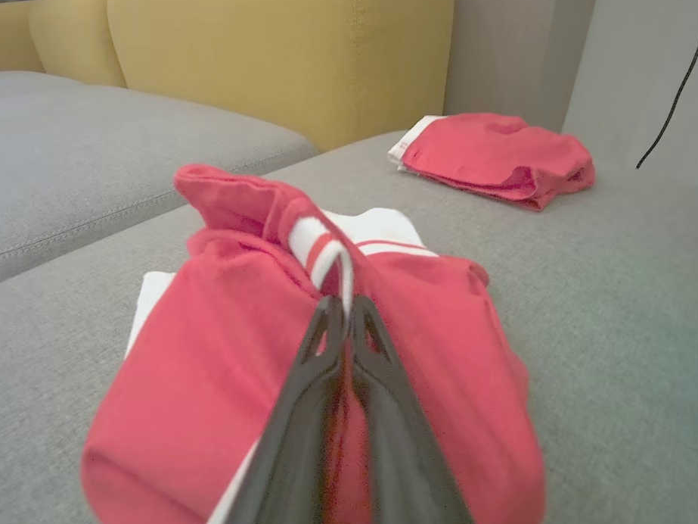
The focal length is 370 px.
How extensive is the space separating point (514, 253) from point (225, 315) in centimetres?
21.9

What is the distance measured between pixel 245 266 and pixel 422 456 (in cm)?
7.3

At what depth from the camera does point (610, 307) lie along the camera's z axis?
223mm

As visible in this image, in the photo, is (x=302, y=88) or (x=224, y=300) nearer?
(x=224, y=300)

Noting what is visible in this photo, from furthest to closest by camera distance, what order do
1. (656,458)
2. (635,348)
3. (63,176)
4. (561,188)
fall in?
1. (63,176)
2. (561,188)
3. (635,348)
4. (656,458)

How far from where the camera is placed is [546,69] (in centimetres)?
71.7

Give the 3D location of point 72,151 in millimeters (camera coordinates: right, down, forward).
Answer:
(-413, -165, 542)

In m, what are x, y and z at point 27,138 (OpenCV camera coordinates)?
(-0.553, -0.212, 0.616)

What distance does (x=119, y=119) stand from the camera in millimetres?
693

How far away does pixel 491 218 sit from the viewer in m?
0.303

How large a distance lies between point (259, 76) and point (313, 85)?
0.528 feet

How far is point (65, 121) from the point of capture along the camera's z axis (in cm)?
70.0

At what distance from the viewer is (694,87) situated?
717mm

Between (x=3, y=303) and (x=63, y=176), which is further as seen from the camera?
(x=63, y=176)

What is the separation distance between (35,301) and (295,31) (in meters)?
0.617

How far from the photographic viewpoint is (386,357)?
0.082m

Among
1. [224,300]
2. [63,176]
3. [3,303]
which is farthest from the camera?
[63,176]

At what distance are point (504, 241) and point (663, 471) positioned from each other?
0.166 metres

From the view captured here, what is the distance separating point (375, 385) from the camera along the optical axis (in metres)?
0.074

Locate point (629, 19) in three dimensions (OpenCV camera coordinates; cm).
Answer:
(58.1, -50.3, 75.8)

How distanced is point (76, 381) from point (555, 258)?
0.973 feet

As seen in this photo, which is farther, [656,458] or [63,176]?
[63,176]

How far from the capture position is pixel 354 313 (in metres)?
0.095
